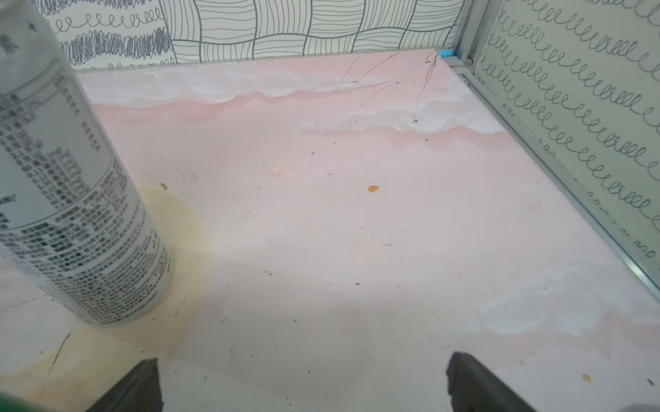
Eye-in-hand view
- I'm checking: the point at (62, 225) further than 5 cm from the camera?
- Yes
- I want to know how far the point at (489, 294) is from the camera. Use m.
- It's roughly 0.201 m from the lens.
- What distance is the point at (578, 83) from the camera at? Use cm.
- About 32.7 cm from the camera.
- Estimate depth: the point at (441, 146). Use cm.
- Looks like 28.8 cm.
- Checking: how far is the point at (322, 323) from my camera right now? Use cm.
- 18.0 cm from the camera.
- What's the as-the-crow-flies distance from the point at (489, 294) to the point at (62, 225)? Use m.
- Roughly 0.222 m in a straight line.
